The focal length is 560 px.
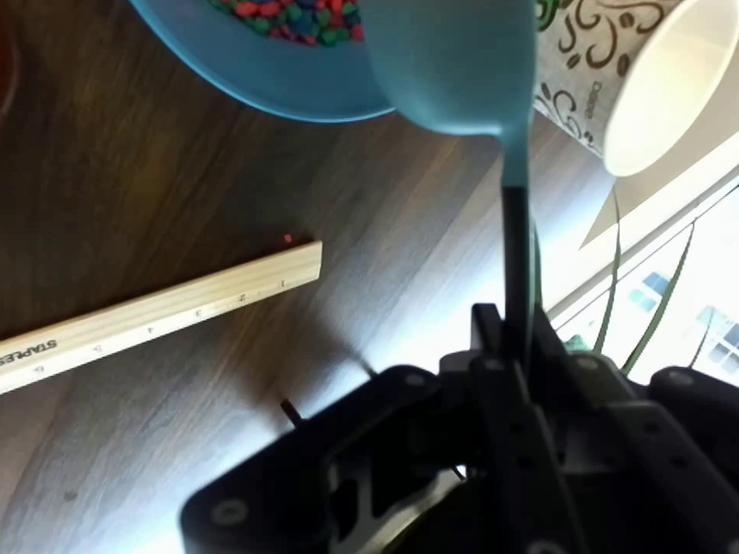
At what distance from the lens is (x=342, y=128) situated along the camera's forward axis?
302mm

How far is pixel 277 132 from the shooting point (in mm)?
279

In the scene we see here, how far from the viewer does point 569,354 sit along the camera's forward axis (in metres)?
0.131

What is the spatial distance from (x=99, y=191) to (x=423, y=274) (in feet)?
0.814

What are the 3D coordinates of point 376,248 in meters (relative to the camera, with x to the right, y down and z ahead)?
(0.005, -0.020, 0.383)

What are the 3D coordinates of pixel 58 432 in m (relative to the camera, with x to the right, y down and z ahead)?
(-0.168, 0.084, 0.316)

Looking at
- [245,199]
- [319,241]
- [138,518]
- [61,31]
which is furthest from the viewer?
[138,518]

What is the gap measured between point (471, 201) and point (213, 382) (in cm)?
21.9

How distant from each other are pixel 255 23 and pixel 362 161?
5.03 inches

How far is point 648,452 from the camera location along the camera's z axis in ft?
0.289

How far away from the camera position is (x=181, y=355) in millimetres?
335

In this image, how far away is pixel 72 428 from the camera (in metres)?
0.320

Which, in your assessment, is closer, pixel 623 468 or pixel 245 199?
pixel 623 468

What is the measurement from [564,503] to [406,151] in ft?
0.940

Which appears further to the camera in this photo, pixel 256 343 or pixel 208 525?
pixel 256 343

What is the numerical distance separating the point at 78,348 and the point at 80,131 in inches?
4.39

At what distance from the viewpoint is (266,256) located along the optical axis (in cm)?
32.2

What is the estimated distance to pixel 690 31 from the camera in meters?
0.251

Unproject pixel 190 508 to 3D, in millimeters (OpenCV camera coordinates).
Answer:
(-27, 35, 86)

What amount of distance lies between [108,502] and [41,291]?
188 millimetres

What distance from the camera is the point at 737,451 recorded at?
4.13 inches

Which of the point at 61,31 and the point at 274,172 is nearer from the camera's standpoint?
the point at 61,31

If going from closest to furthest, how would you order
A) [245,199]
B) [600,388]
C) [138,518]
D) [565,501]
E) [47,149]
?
1. [565,501]
2. [600,388]
3. [47,149]
4. [245,199]
5. [138,518]
